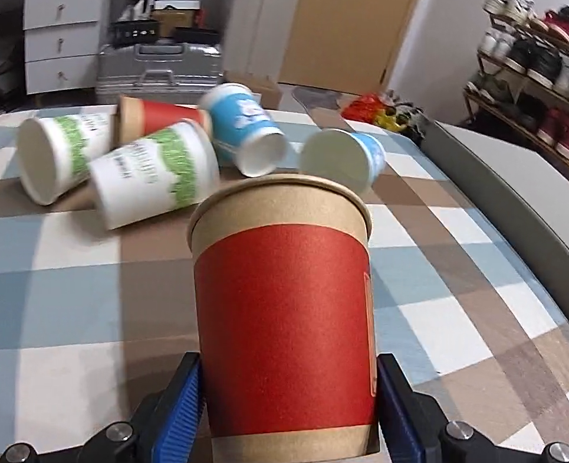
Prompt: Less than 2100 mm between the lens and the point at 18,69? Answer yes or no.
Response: Yes.

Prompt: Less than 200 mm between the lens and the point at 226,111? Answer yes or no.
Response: No.

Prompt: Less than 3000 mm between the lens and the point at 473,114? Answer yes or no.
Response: Yes.

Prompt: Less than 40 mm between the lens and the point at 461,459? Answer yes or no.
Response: No.

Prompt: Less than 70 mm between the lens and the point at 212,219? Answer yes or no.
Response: No.

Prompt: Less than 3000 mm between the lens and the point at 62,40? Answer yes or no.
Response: Yes.

